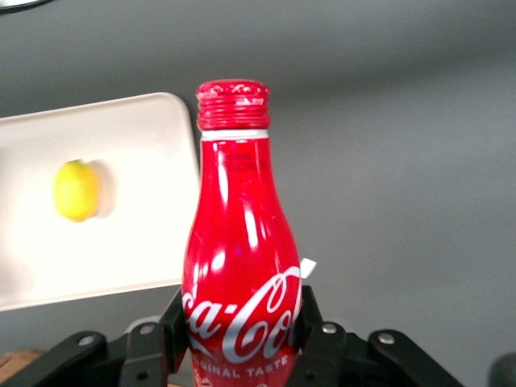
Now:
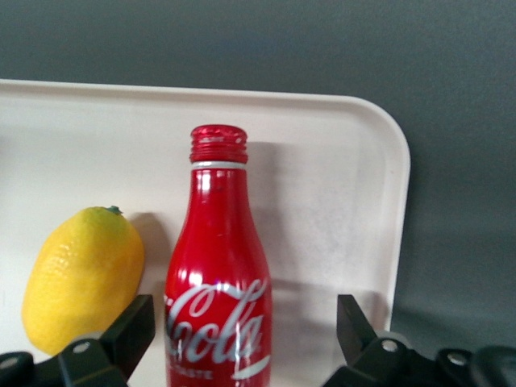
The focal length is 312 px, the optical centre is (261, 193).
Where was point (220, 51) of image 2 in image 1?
[101, 81]
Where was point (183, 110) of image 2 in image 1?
[92, 112]
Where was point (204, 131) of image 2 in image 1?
moved
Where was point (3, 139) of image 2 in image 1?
[0, 147]
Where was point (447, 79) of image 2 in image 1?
[197, 76]
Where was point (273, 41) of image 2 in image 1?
[124, 72]
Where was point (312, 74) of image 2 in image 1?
[144, 84]
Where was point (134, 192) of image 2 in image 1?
[81, 154]
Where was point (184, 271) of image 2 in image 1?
moved
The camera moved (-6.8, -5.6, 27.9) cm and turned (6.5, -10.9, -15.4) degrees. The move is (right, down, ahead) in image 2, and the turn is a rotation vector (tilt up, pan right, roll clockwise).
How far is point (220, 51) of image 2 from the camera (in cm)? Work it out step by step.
In image 1: (101, 81)
Lens distortion: small
With the camera's turn undone = (101, 81) rotated by (-6.5, 10.9, 15.4) degrees = (200, 98)
Shift in y = 98 - 51 = 47 px
Pixels from centre = 98 - 193 = -95 px
Depth = (focal length * move down - pixels from centre * move ahead) / shift = (312 * (-5.6) - (-95) * 27.9) / 47 = (-1747.2 - (-2650.5)) / 47 = 903.3 / 47 = 19.2 cm
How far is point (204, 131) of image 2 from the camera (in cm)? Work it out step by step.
In image 1: it moved, so can't triangulate
Depth by eye: about 14.9 cm
